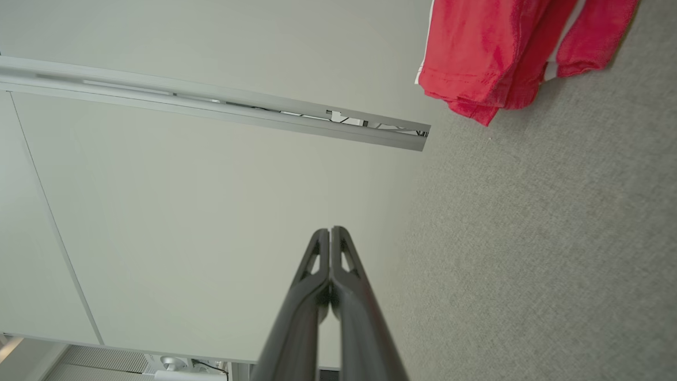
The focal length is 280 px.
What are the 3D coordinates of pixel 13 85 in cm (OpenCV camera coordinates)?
(-79.9, -26.2, 64.5)

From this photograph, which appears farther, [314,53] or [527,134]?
[314,53]

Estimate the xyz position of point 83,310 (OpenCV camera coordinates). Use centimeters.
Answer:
(-96.8, 45.2, 98.2)

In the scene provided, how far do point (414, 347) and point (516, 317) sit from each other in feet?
0.53

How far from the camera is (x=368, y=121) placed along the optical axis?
28.16 inches

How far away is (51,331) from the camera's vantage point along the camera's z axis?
1038 mm

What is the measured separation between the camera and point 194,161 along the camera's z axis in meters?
0.76

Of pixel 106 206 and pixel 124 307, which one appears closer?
pixel 106 206

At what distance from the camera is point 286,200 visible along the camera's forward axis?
2.622 feet

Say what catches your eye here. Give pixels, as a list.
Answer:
- dark cable [209,366]

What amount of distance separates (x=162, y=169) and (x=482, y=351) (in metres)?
0.84

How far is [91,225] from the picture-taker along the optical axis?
838mm

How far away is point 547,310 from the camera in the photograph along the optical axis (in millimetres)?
151

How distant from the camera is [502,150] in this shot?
0.21m

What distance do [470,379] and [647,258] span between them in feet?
0.48

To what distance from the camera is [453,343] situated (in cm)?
22.8

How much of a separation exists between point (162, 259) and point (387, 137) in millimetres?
804

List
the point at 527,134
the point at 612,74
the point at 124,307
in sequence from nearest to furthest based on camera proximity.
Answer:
the point at 612,74, the point at 527,134, the point at 124,307
